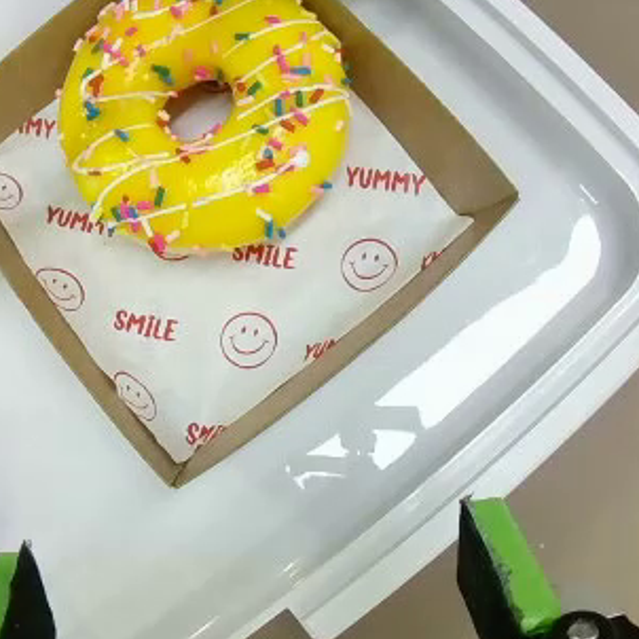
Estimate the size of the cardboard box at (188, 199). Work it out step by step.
Real size: about 13.7 cm
Edge pixels: (41, 322), (379, 41)
Size in pixels = sqrt((379 - 41)^2 + (322 - 41)^2) = 440 px
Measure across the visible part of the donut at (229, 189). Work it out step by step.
Real size: about 8.9 cm
Edge pixels: (61, 124), (347, 97)
Size in pixels = sqrt((347 - 61)^2 + (124 - 97)^2) = 287 px
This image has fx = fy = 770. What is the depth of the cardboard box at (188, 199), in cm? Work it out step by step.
Depth = focal length * real size / size in pixels = 770 * 13.7 / 440 = 24.0 cm
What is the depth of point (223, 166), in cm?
21.7
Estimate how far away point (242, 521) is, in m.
0.233
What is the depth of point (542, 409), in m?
0.209
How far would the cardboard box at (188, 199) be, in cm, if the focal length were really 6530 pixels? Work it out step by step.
Depth = focal length * real size / size in pixels = 6530 * 13.7 / 440 = 203.3 cm
